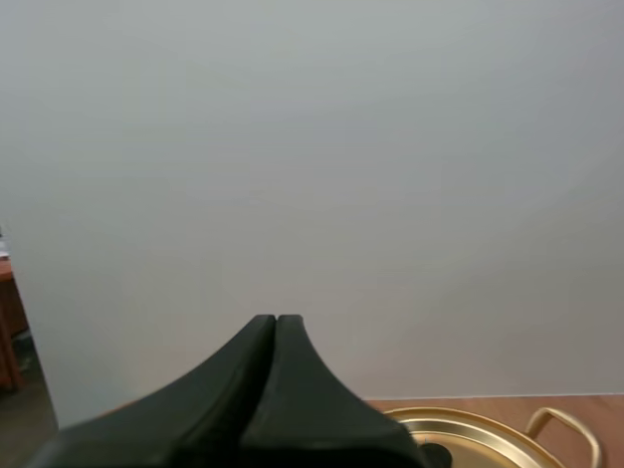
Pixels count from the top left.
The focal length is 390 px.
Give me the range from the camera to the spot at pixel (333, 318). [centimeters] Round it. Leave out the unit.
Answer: 43
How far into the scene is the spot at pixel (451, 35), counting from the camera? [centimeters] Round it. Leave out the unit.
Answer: 34
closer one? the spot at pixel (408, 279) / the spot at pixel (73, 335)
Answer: spot at pixel (408, 279)
